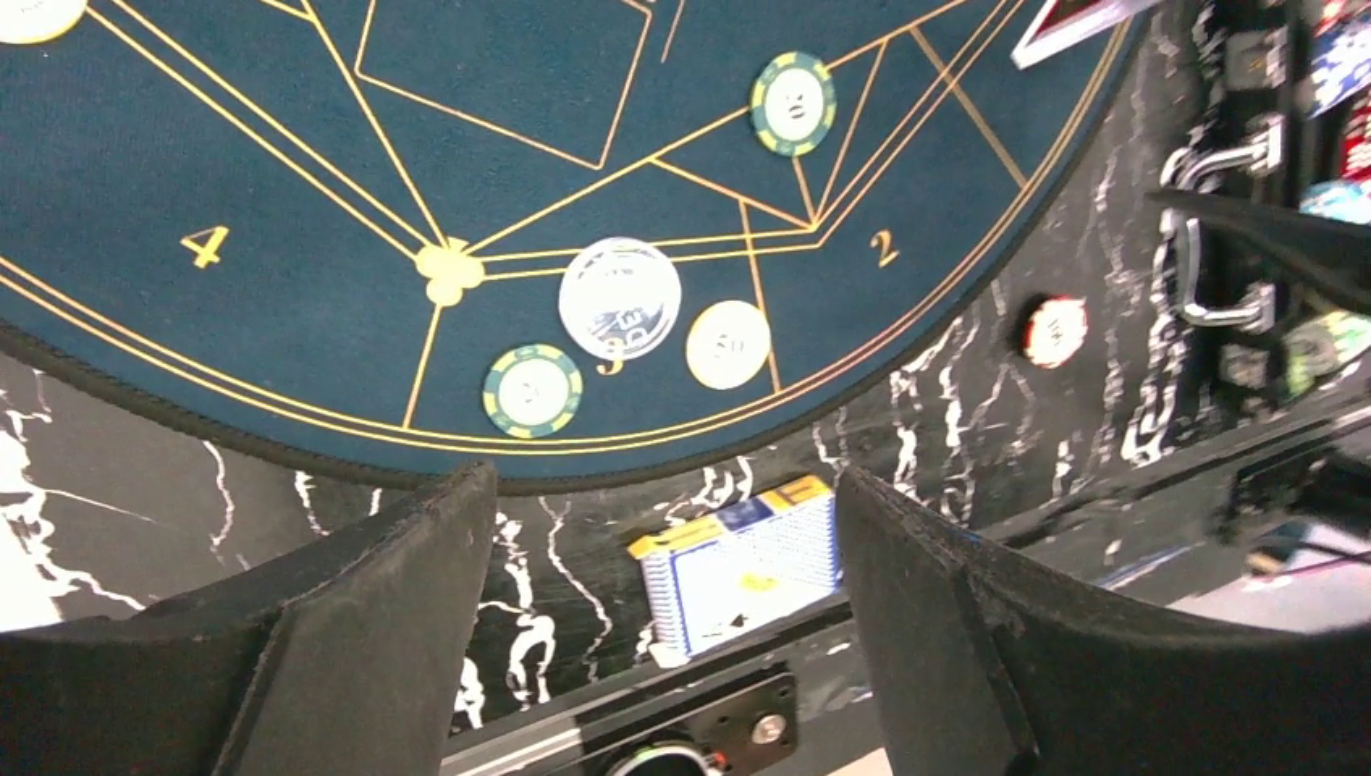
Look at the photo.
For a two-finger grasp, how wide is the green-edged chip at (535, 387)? roughly 4.0 cm
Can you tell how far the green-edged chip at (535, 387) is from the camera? 28.5 cm from the camera.
